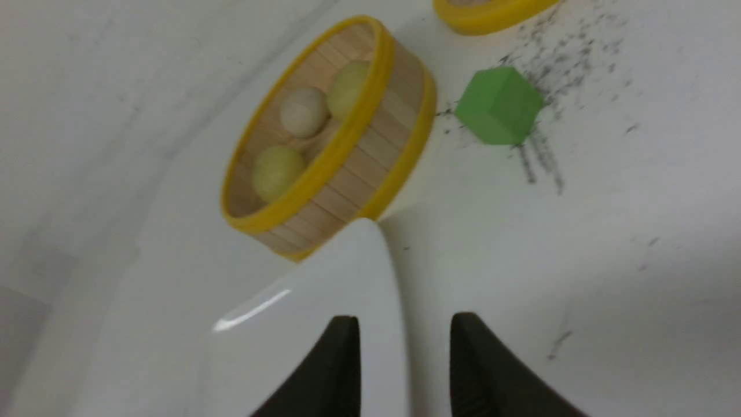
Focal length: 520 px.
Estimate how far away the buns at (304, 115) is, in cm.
47.8
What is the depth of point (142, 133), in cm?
108.4
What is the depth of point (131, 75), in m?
0.98
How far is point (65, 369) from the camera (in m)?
0.93
